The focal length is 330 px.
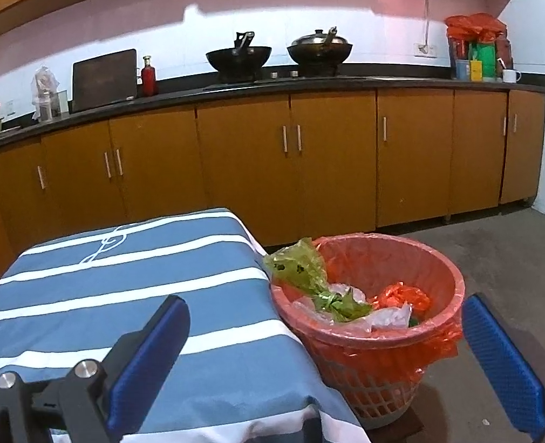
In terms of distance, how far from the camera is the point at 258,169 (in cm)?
135.7

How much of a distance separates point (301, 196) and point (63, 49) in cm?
168.2

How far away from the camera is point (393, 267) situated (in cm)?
56.0

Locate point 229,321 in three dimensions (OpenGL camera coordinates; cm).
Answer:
(-5.6, -12.3, -39.7)

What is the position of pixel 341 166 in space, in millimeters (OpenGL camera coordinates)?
(294, 237, -1391)

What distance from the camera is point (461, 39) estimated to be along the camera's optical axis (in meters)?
1.576

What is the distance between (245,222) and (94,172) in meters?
0.708

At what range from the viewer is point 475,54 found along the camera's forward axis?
5.241 ft

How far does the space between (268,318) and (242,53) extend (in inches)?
48.81

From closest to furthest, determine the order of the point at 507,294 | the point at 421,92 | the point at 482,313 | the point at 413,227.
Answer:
the point at 482,313, the point at 507,294, the point at 421,92, the point at 413,227

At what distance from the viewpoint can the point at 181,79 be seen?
1.669 m

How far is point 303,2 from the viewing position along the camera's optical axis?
1.580m

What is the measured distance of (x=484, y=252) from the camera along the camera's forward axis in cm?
130.0

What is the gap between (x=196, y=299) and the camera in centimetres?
44.7

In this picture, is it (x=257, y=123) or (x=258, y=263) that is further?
(x=257, y=123)

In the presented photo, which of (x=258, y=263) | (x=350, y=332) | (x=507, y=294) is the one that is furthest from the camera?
(x=507, y=294)

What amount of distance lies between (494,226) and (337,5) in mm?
1547

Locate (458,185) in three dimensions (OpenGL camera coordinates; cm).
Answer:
(94.1, 18.1, -149.2)

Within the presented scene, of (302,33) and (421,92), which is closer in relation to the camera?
(421,92)

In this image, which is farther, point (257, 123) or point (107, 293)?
point (257, 123)

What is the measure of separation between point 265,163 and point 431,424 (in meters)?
1.111

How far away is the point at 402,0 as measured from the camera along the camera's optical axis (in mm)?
1599

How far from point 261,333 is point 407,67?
194.0 cm
